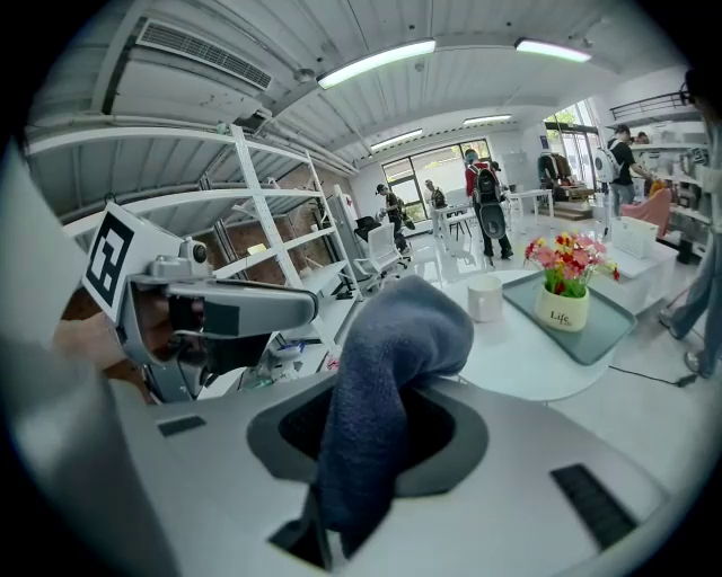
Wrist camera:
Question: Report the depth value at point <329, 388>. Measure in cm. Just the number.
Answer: 7.2

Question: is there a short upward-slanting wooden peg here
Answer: No

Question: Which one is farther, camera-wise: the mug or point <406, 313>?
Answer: mug

